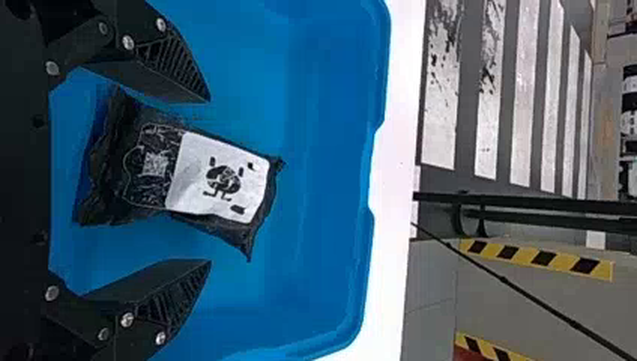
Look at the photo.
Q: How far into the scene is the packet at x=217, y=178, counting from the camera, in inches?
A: around 8.5 in
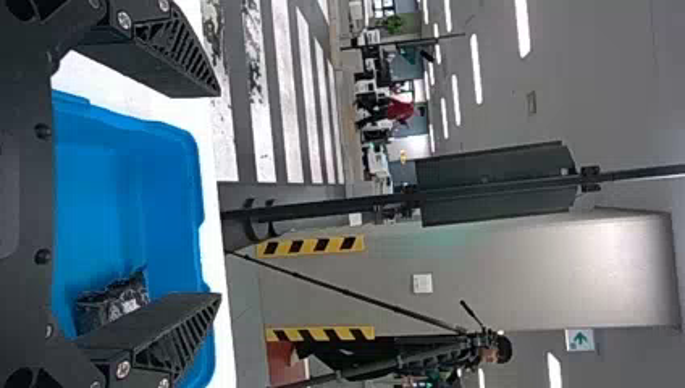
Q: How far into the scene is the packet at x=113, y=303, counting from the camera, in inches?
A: around 13.9 in
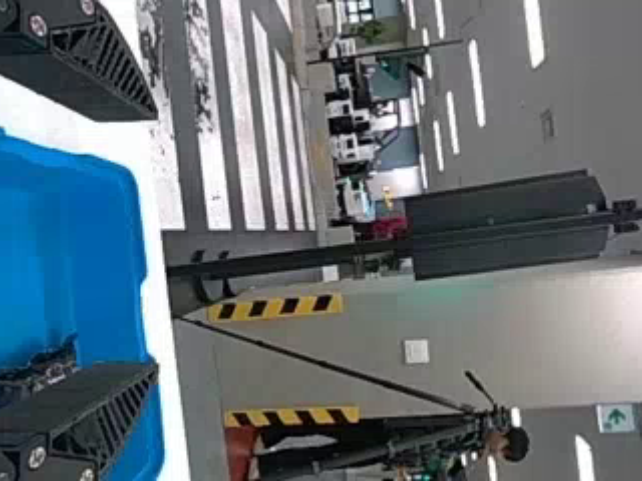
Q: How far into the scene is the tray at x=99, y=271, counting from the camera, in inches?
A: around 17.7 in
